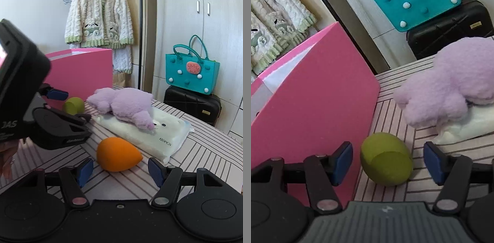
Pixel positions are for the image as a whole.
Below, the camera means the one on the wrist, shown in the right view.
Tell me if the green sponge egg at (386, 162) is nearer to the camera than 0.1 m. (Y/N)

N

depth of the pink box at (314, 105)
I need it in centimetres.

16.3 cm

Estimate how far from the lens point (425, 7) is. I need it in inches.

25.8 in

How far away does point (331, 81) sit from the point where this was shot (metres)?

0.189 m

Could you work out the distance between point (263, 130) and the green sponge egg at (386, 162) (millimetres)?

87 mm

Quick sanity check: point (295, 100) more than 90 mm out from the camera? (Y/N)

Y

